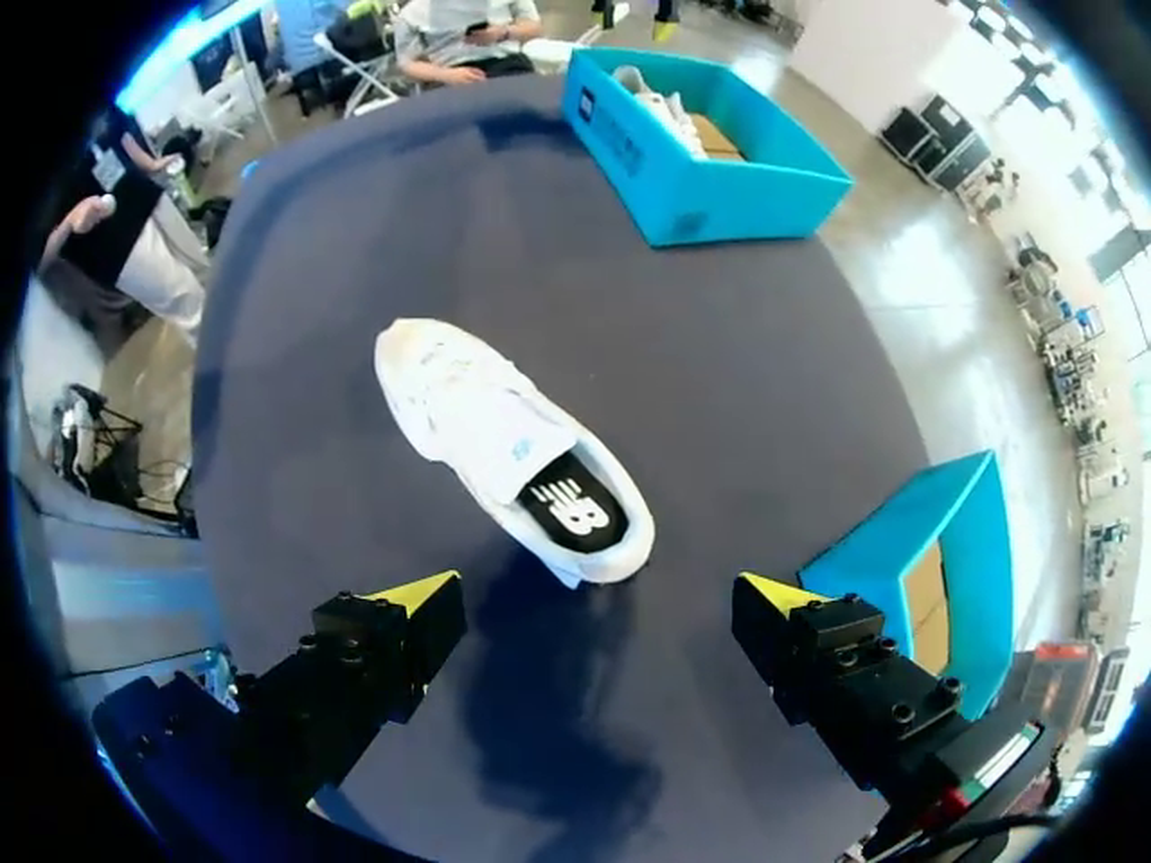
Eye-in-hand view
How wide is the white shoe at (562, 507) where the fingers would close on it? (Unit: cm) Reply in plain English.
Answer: Approximately 8.0 cm.
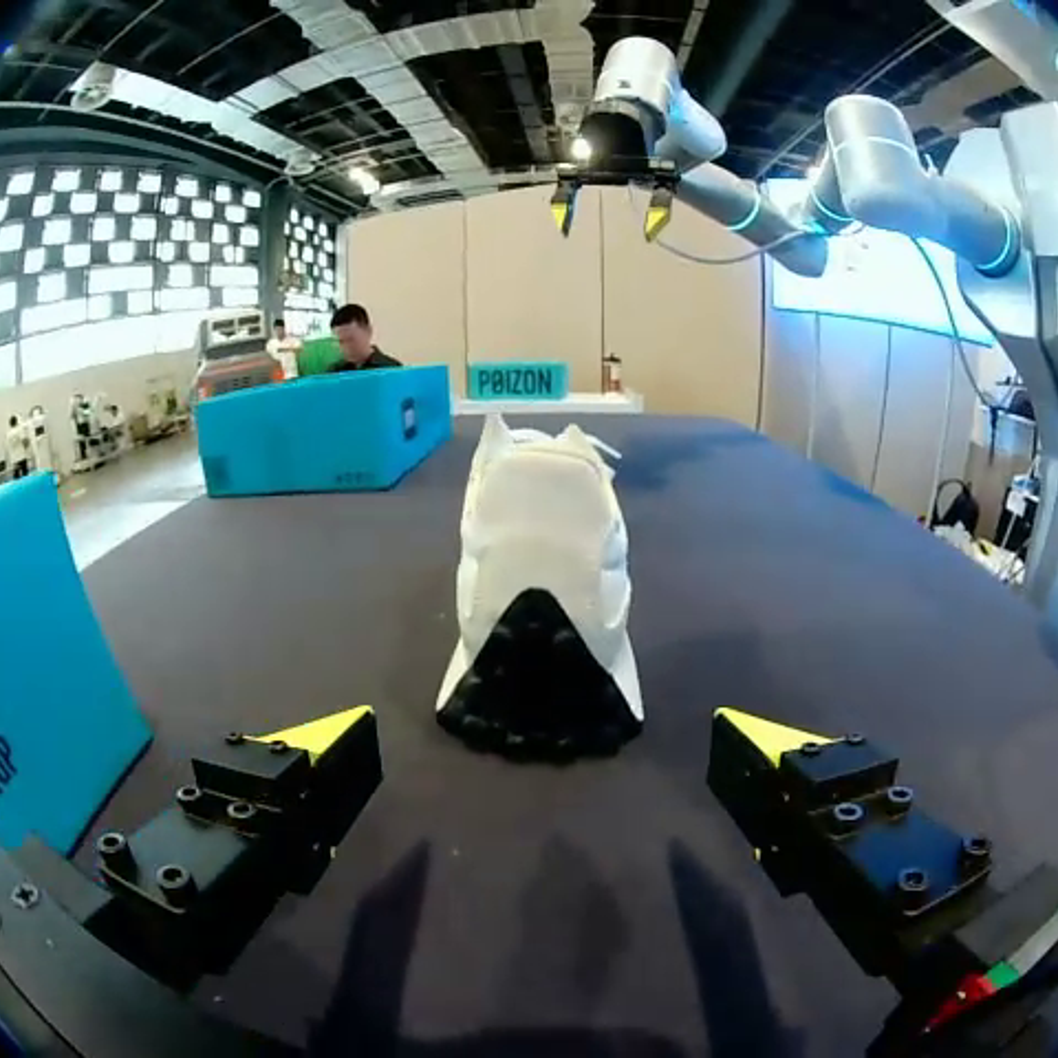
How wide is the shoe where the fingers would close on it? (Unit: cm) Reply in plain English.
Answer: Approximately 6.6 cm.
